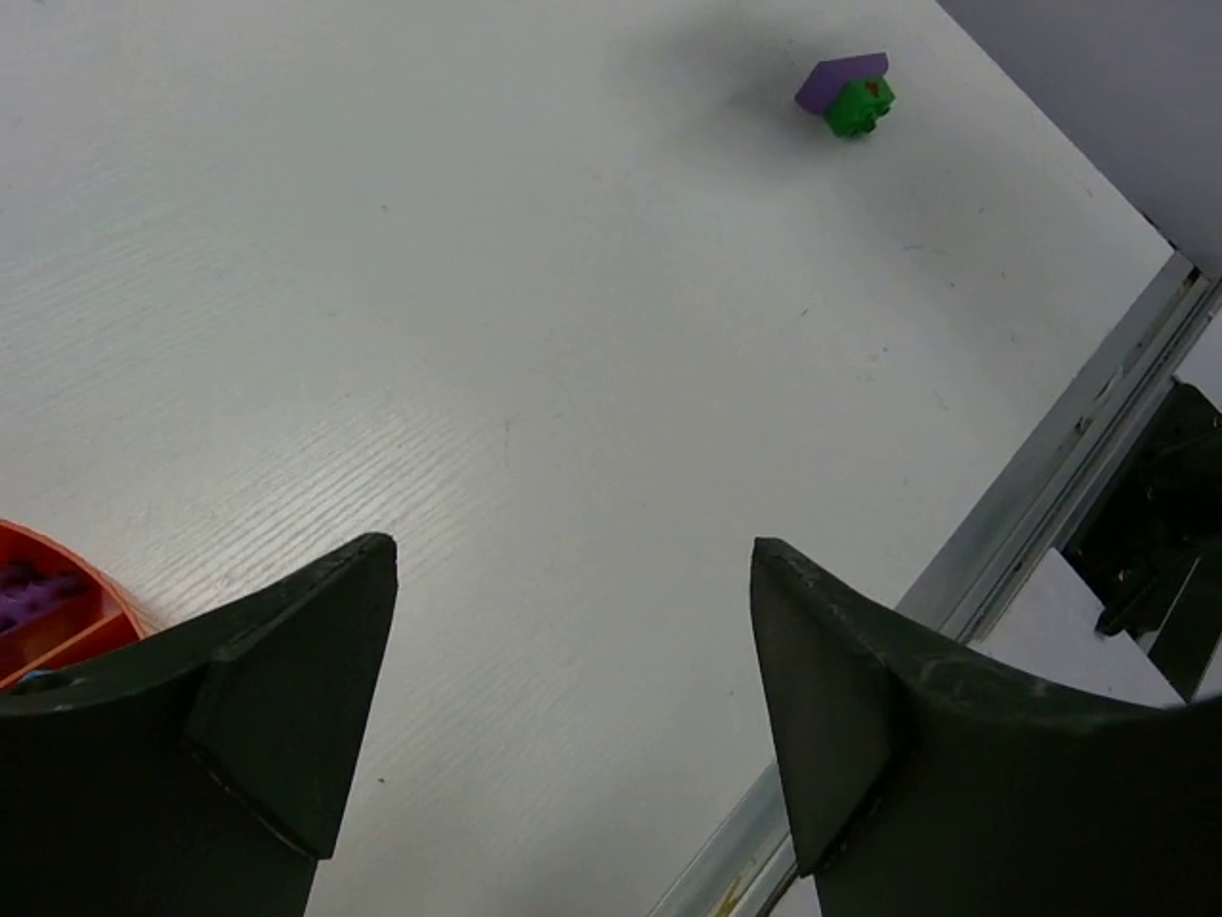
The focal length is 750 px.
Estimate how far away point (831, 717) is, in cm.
9.6
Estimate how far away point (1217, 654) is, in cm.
47.0
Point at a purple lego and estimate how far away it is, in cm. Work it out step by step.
Position in the image: (829, 77)
Edges: (799, 102), (875, 53)
Apparent size = sqrt((875 - 799)^2 + (102 - 53)^2) = 90 px
True size: about 5.9 cm
Depth = focal length * true size / apparent size = 750 * 5.9 / 90 = 49.2 cm
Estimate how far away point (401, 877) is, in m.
0.298
